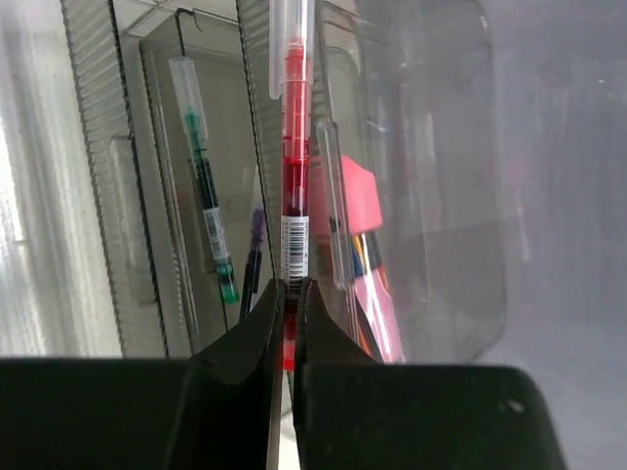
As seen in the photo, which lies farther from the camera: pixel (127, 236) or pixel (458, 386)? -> pixel (127, 236)
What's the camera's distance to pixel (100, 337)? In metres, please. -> 0.248 m
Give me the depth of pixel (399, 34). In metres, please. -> 0.303 m
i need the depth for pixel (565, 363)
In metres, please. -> 0.281 m
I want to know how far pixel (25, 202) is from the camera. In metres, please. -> 0.221 m
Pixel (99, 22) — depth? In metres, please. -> 0.161 m
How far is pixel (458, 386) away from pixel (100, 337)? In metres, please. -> 0.265 m
